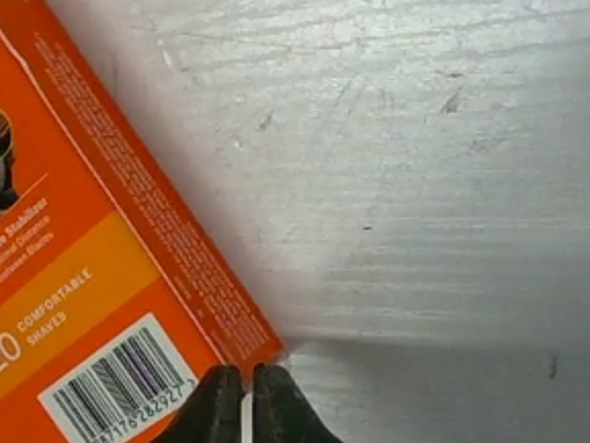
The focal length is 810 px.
nearer item, the surface at (437, 33) vs the surface at (82, 42) = surface at (437, 33)
Distance (the surface at (298, 335), the surface at (386, 142)) (centimeters) = 4.3
the surface at (298, 335) depth value (centimeters) = 16.5
the surface at (304, 179) depth (from camera) (centimeters) = 15.9
